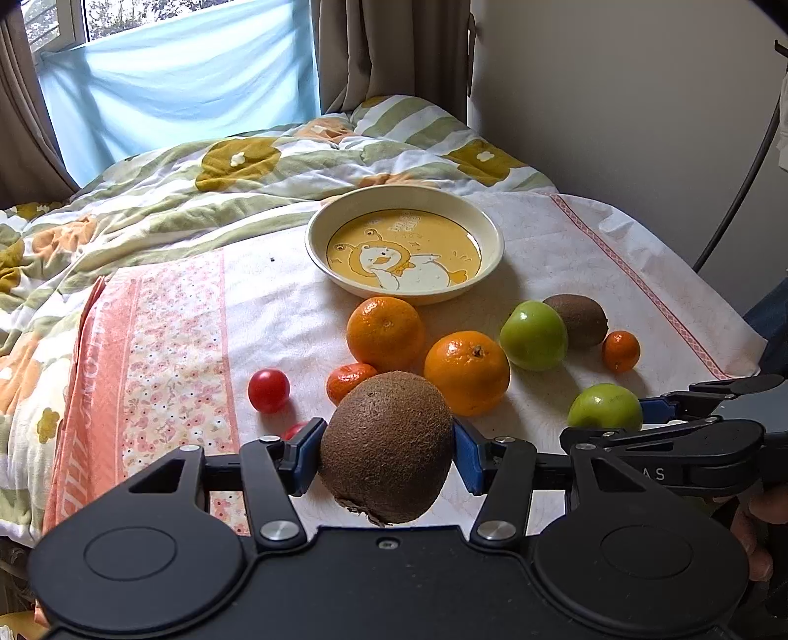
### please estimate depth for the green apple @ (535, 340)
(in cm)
26.8 cm

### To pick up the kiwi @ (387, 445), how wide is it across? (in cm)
4.8 cm

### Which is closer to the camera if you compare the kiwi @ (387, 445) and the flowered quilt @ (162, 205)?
the kiwi

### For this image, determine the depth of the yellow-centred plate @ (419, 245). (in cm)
39.2 cm

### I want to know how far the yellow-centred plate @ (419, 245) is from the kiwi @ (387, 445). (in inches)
12.1 in

